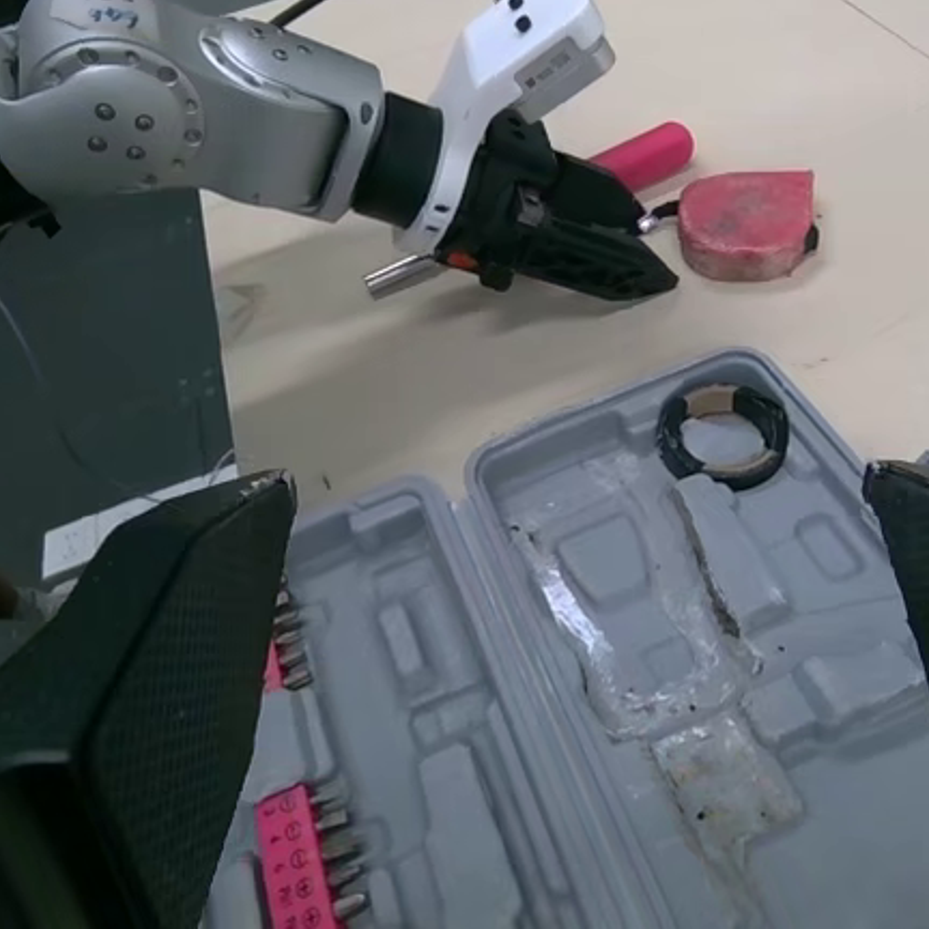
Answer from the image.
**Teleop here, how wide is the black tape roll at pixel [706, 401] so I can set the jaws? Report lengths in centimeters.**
4.4cm

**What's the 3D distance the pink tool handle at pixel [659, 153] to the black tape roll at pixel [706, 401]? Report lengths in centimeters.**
15.5cm

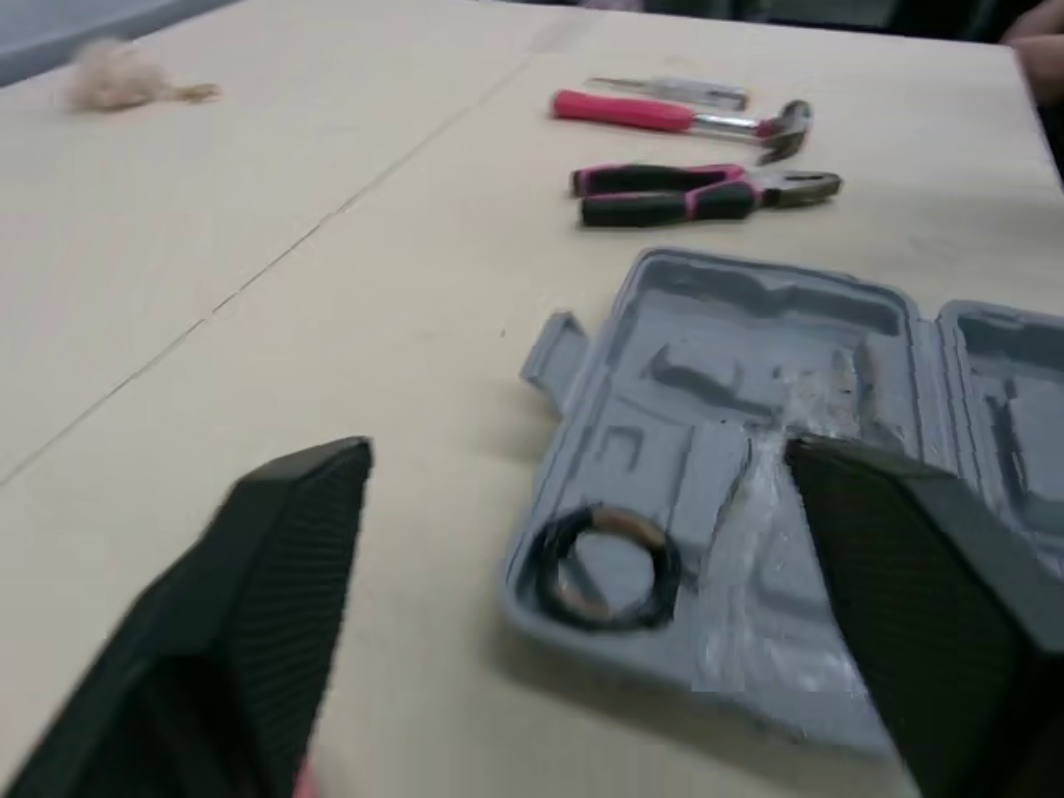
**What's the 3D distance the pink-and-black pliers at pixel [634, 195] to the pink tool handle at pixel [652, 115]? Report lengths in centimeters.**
12.6cm

